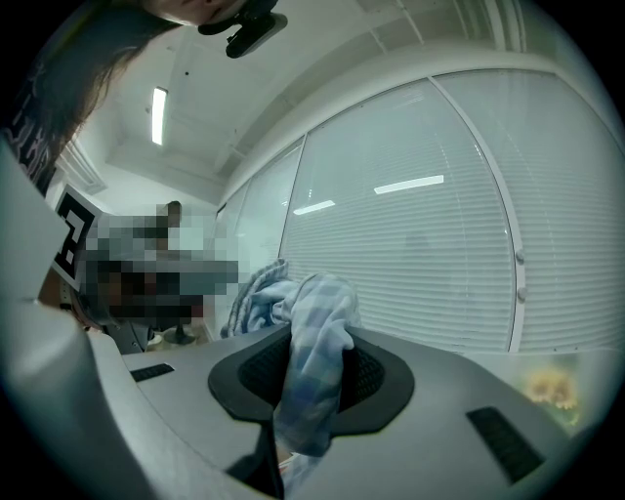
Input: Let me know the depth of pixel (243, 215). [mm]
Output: about 1616 mm
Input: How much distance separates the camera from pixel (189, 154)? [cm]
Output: about 248.2 cm
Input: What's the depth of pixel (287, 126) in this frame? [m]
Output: about 1.570 m
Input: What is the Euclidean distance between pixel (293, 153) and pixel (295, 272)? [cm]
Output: about 110.6 cm
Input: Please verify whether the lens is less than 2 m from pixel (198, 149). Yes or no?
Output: no
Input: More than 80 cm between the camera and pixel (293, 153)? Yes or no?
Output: yes
